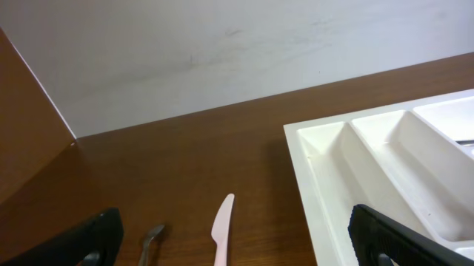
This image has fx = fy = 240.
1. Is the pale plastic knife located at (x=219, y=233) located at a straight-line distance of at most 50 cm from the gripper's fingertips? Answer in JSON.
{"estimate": true}
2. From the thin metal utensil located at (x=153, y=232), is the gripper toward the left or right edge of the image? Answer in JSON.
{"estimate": "right"}
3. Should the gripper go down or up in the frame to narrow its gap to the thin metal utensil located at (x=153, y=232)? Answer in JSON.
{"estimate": "down"}
